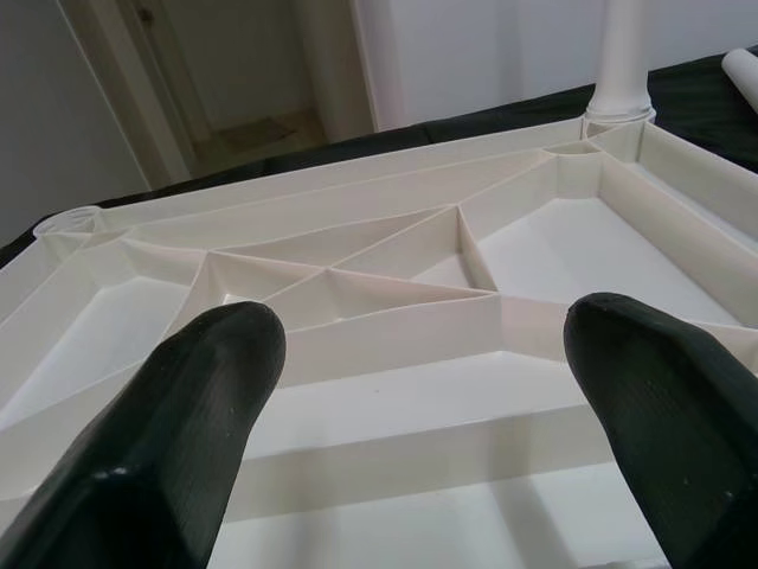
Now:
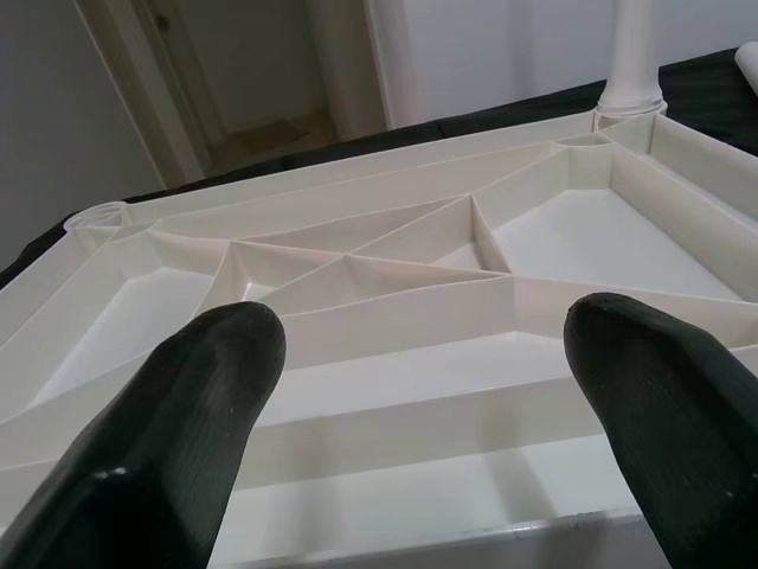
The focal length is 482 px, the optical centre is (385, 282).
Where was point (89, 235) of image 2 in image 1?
[60, 242]
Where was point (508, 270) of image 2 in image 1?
[495, 289]
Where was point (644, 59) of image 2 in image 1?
[634, 64]
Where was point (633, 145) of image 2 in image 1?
[621, 154]
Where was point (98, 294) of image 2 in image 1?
[68, 305]
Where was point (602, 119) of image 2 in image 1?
[590, 126]
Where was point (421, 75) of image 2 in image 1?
[407, 76]
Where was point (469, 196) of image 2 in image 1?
[456, 206]
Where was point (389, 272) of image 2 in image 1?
[371, 287]
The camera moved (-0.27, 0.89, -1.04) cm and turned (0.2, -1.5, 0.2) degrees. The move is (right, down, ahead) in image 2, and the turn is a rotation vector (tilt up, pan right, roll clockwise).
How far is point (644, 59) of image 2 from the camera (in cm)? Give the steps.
Match in image 1: (634, 64)
Lens distortion: small
Without the rotation = (634, 64) rotated by (-0.2, 1.5, -0.2) degrees = (649, 62)
Shift in x = 649 - 644 = 5 px, too small to triangulate
Depth: about 35.5 cm
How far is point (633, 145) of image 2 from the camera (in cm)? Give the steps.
Match in image 1: (621, 154)
Lens distortion: small
Without the rotation = (621, 154) rotated by (-0.2, 1.5, -0.2) degrees = (636, 153)
Shift in y = 153 - 145 = 8 px, too small to triangulate
Depth: about 35.5 cm
